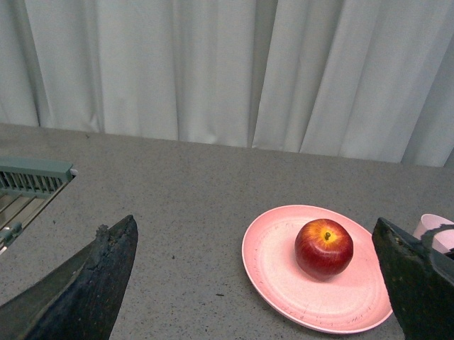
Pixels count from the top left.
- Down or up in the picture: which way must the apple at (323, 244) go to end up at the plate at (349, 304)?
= down
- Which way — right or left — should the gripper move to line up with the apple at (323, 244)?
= right
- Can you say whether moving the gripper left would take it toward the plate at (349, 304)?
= No.
